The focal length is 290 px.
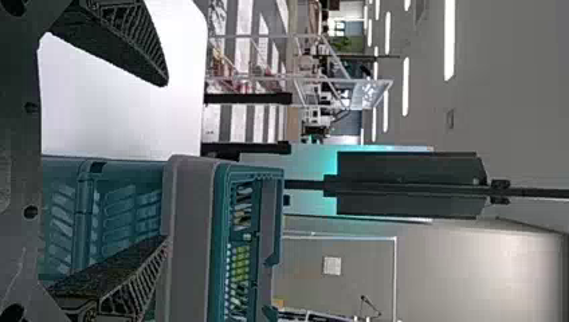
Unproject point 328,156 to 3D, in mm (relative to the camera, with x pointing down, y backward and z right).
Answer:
(-28, -2275, 339)

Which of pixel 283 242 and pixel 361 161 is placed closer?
pixel 361 161

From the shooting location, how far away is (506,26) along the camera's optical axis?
9.656 feet

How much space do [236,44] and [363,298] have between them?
288.4 centimetres

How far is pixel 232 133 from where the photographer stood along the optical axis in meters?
3.394

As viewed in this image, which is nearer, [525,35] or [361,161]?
[361,161]

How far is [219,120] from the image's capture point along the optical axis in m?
2.998

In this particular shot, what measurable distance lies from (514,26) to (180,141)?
3537 mm

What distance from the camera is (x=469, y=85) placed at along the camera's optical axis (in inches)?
138.22

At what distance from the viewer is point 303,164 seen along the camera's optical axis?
7.522ft

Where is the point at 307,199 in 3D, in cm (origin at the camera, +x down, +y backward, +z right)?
(30.6, -225.9, 18.1)

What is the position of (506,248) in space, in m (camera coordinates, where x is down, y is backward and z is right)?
(0.618, -1.992, 1.537)

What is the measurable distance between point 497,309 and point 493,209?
1017mm

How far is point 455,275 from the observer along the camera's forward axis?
2032 millimetres

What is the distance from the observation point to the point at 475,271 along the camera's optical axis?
2.012 m

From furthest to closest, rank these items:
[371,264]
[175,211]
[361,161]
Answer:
1. [371,264]
2. [361,161]
3. [175,211]

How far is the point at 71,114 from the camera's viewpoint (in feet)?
1.228

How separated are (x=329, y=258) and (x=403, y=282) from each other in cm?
55.0

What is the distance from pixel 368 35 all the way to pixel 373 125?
6.579 ft

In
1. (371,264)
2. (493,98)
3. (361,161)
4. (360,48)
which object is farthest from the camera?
(360,48)

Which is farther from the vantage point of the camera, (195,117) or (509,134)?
(509,134)

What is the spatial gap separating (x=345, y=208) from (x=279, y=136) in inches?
196.65

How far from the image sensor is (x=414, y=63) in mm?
5289
